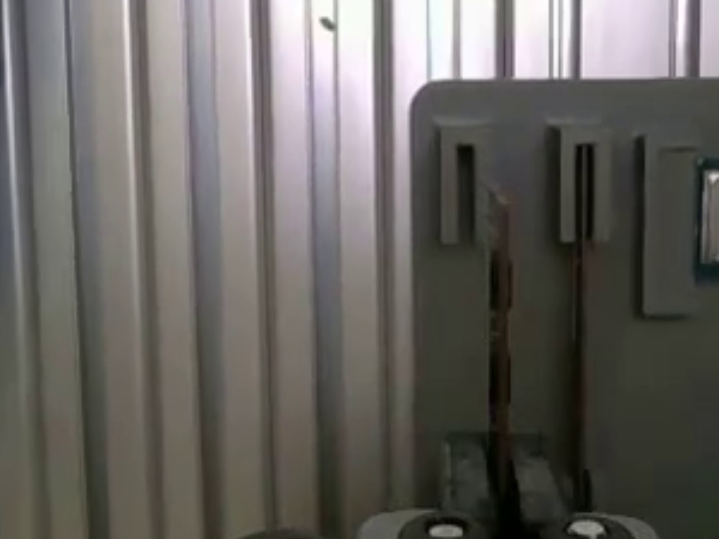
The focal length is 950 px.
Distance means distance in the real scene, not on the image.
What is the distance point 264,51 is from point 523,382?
13.8 cm

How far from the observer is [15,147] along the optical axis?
0.32 metres

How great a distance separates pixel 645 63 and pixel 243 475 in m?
0.19

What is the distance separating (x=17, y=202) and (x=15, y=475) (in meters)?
0.09

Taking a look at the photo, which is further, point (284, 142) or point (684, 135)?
point (284, 142)

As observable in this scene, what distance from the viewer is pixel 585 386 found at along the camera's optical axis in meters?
0.31

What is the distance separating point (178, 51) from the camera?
12.16 inches

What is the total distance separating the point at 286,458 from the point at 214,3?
15.4 centimetres

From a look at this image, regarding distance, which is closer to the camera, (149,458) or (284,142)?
(284,142)

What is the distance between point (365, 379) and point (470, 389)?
0.118 ft

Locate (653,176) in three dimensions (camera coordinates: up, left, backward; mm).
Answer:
(29, -92, -289)

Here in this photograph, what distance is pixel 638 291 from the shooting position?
0.998 feet

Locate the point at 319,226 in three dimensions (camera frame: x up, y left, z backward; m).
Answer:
(0.015, 0.013, -0.317)

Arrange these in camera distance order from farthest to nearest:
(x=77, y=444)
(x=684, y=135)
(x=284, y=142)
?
(x=77, y=444)
(x=284, y=142)
(x=684, y=135)

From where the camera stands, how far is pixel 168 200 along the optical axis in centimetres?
31.8

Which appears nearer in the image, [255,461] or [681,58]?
[681,58]

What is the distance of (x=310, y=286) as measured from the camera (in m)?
0.32

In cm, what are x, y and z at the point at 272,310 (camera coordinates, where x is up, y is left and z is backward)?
(-1.3, 2.9, -32.3)

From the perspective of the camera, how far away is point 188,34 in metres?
0.31

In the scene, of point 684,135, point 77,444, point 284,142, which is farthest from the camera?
point 77,444

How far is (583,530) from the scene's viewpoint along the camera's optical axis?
12.0 centimetres

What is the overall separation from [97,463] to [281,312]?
0.08 metres

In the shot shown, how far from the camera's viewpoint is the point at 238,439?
1.083ft
